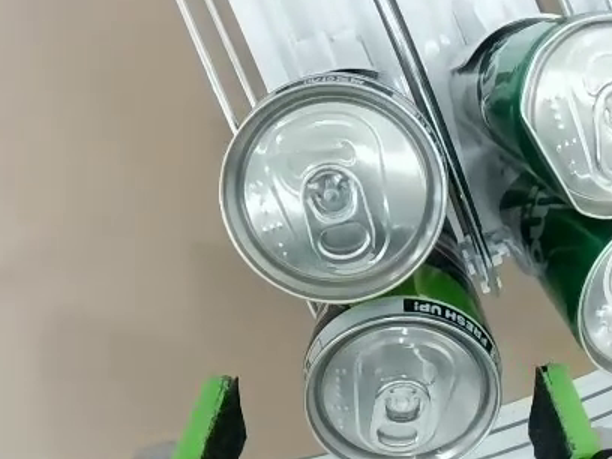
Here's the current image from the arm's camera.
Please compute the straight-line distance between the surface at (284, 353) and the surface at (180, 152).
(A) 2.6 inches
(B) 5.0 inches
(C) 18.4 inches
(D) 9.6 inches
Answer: (B) 5.0 inches
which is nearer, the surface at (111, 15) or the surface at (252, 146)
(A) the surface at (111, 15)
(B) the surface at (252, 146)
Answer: (B) the surface at (252, 146)
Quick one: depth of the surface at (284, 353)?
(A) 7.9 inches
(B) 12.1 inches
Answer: (B) 12.1 inches
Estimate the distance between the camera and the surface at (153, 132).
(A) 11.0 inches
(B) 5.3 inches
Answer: (A) 11.0 inches
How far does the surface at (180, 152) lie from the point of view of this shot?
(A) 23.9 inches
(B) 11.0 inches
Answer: (B) 11.0 inches
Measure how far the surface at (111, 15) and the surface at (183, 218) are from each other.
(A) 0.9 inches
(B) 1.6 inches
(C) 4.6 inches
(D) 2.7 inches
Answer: (C) 4.6 inches
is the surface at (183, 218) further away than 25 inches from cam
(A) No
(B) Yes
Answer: (A) No
